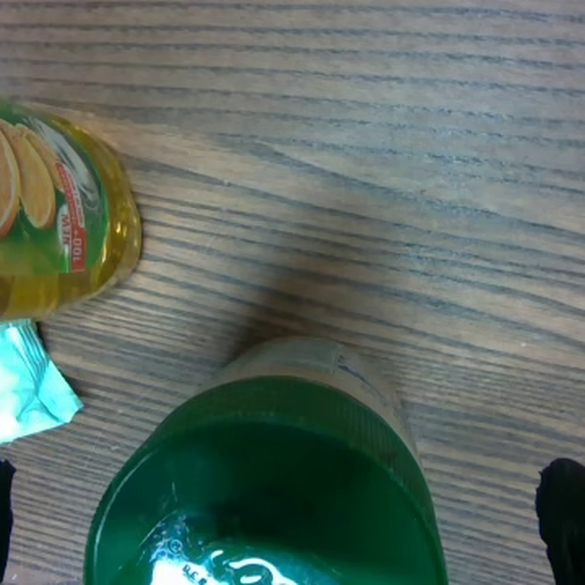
Question: i need the depth for the green bottle at pixel column 259, row 486
In centimeters, please. Round it. Return JSON.
Answer: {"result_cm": 9}

